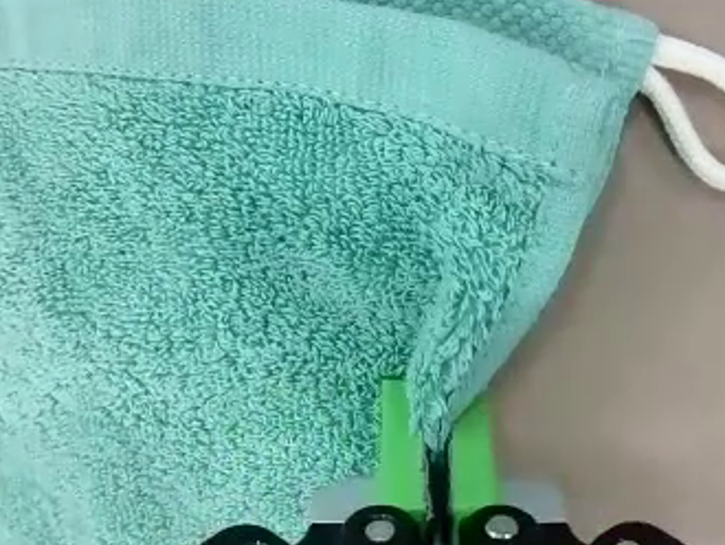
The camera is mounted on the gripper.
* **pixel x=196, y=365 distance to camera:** 149 mm.
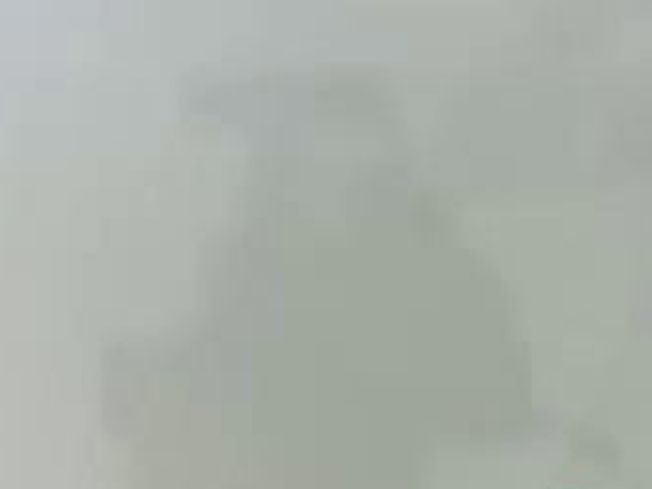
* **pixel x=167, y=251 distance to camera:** 273 mm.
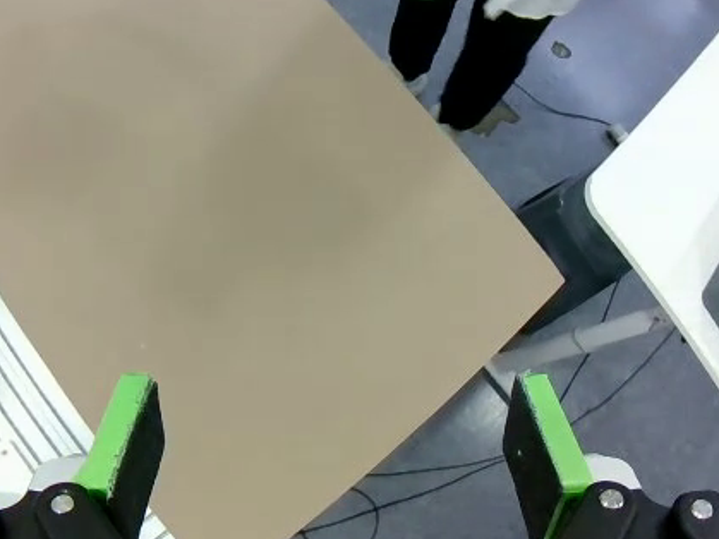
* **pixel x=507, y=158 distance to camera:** 1960 mm.
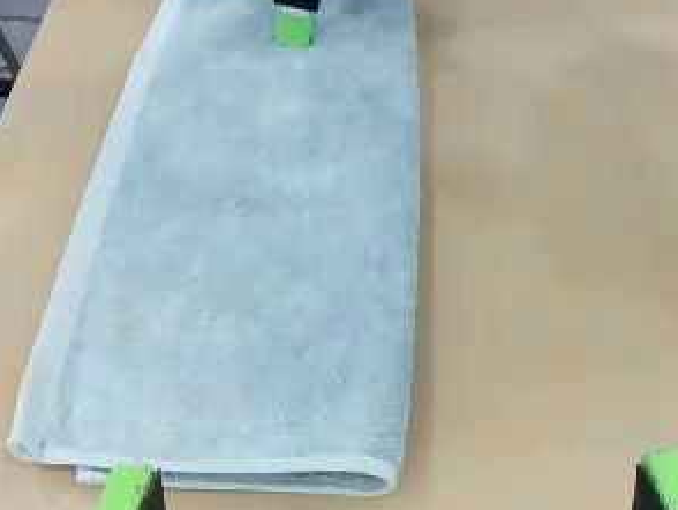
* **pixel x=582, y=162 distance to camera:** 484 mm.
